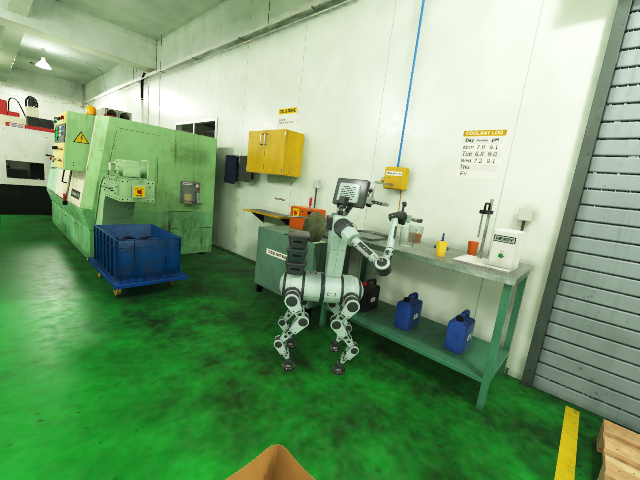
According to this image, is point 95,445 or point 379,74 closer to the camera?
point 95,445

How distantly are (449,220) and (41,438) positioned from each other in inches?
109.15

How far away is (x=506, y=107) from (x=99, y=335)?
3355 mm

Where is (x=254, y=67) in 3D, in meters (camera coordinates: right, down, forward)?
(-0.895, -2.357, 4.118)

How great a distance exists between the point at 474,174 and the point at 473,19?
116.7 cm

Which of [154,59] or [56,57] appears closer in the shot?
[154,59]

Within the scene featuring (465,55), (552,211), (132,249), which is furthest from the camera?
(132,249)

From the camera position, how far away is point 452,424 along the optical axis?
1692 mm

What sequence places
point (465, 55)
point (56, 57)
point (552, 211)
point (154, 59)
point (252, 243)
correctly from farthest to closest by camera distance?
1. point (56, 57)
2. point (154, 59)
3. point (252, 243)
4. point (465, 55)
5. point (552, 211)

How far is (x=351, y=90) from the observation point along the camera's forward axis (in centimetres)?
307.0

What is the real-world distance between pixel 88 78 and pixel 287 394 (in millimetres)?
12423

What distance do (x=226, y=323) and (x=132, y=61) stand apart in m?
6.24

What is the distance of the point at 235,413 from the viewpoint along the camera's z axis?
5.222 feet

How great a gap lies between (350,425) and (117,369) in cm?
142.1

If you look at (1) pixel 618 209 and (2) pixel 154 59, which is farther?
(2) pixel 154 59

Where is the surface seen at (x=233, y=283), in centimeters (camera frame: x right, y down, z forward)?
(-100.9, 50.7, 351.3)

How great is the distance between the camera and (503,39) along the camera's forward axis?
2.17m

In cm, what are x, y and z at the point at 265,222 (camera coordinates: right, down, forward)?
(-74.9, -24.0, 414.0)

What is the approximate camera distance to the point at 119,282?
104.98 inches

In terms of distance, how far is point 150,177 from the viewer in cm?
383.5

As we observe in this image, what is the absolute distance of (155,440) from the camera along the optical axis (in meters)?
1.38

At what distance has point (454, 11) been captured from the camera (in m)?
2.38

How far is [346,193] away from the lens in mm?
2021
